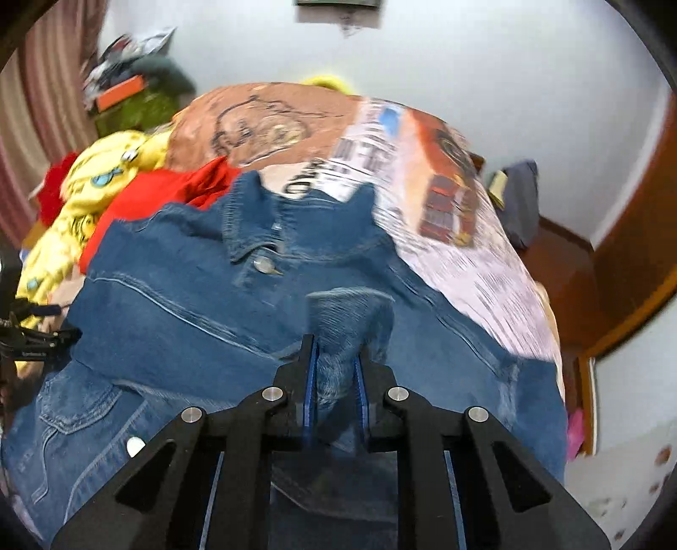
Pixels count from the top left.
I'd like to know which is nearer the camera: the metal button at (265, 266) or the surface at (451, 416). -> The surface at (451, 416) is closer to the camera.
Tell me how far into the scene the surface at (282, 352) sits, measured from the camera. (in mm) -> It's about 186 millimetres away.
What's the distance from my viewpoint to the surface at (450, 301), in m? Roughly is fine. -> Its depth is about 0.25 metres.
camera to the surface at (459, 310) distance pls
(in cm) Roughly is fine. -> Depth: 24 centimetres.
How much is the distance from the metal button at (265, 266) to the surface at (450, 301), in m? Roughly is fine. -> They're about 0.19 metres apart.
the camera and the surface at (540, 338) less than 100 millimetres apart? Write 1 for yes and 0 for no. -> 0
